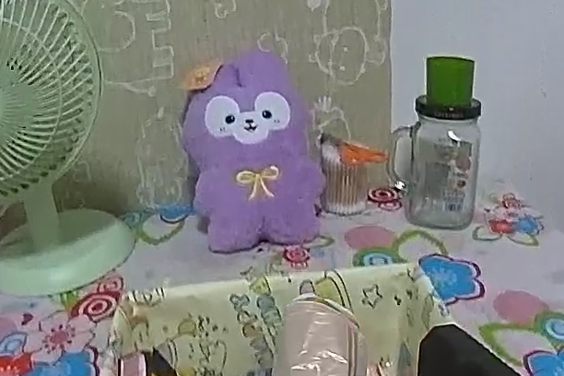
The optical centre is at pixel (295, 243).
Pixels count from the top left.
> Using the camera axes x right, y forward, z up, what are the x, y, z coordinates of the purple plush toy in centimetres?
(-6.2, 57.6, 14.3)
